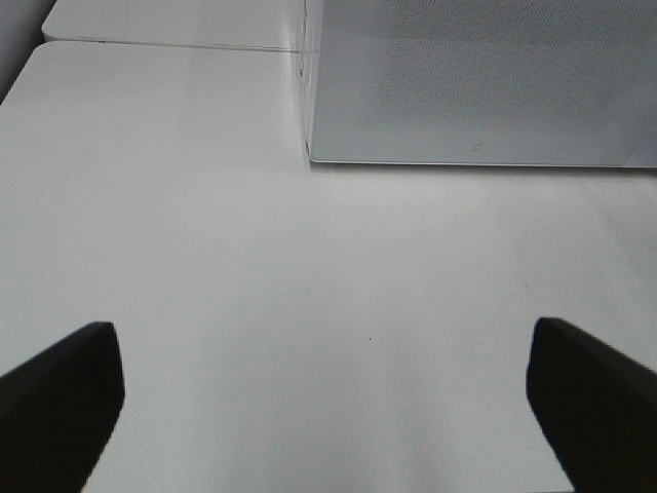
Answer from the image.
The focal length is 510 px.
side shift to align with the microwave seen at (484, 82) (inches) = right by 6.0
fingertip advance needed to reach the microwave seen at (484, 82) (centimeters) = 38.4
